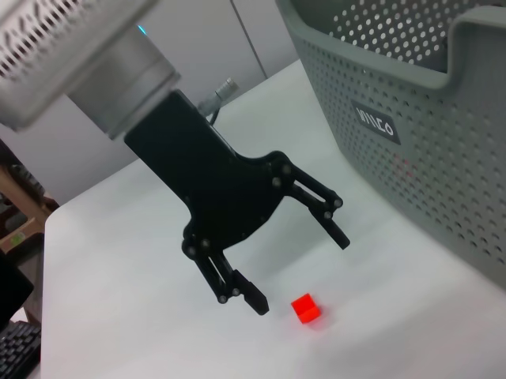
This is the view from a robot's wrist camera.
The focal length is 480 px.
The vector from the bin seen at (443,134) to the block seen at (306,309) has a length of 6.2 in.
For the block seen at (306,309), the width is 0.6 in.
